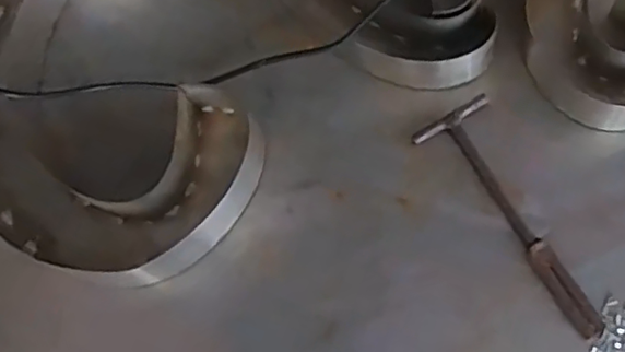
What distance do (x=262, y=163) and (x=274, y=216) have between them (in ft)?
0.17

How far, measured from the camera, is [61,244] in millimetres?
629

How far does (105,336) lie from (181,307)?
65 mm

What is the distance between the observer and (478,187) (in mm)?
578

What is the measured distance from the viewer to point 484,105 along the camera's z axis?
602mm

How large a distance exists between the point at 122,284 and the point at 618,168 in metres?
0.44

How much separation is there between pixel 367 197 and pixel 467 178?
0.09m

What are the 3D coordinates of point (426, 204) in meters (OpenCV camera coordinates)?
(0.103, 0.025, 0.583)

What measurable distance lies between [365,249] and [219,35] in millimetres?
274

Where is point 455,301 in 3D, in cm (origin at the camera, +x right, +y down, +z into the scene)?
(12.0, 10.2, 54.9)

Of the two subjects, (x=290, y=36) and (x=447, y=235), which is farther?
(x=290, y=36)

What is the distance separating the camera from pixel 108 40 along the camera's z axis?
706mm

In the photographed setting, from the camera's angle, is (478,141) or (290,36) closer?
(478,141)

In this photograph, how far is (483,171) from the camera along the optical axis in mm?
581

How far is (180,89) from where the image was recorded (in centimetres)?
60.3

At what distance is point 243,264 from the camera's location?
594mm

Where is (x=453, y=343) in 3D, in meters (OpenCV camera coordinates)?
(0.116, 0.134, 0.540)

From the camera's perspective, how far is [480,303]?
1.787 ft

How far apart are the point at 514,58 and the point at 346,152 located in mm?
183

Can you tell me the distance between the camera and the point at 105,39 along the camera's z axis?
0.71 meters
